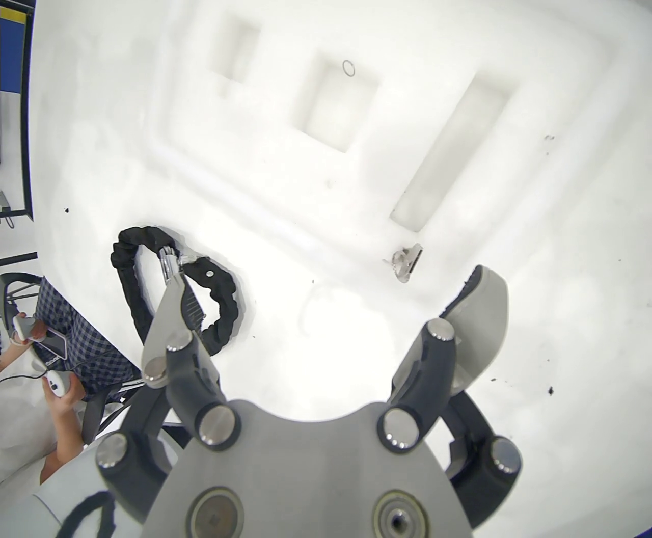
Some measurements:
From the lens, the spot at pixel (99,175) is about 33 cm away.
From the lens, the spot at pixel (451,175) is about 15 cm away.
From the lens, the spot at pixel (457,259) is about 16 cm away.
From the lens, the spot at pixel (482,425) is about 7 cm away.
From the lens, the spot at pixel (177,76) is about 19 cm away.
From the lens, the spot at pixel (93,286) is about 42 cm away.
